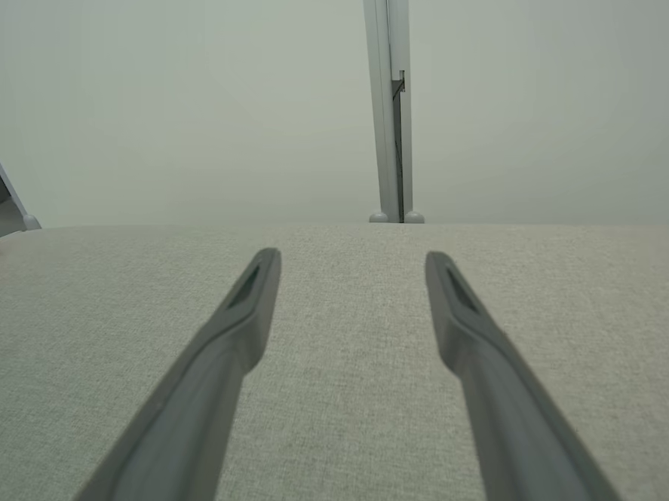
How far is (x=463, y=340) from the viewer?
0.254 feet

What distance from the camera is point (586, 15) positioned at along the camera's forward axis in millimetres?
475

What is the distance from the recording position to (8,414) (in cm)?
25.2

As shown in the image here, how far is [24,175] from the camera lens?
3.077 feet

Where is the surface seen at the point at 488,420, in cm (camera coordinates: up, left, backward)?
(-3.1, -2.8, -6.5)

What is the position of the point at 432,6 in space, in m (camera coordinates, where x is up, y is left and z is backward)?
(0.364, -0.145, -0.525)

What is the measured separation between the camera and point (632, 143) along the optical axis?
0.539 meters

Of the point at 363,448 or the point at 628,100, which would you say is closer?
the point at 363,448

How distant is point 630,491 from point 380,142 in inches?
23.13

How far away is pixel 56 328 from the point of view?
0.323m

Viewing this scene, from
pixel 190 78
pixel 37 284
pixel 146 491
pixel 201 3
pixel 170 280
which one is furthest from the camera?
pixel 190 78

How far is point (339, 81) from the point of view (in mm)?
619

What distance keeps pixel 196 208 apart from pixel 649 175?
0.871m

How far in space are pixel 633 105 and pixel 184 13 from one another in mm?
743

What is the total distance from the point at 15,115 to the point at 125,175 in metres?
0.288

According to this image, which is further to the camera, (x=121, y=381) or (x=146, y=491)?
(x=121, y=381)

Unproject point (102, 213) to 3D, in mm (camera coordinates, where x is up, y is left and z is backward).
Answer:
(92, 570, -933)

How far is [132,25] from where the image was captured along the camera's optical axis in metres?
0.663

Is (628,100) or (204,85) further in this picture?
(204,85)

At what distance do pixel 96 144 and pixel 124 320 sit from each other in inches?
26.69

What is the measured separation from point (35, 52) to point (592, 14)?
1.004 metres

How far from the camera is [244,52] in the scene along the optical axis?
2.082 feet

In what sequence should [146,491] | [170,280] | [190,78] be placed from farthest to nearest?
[190,78]
[170,280]
[146,491]
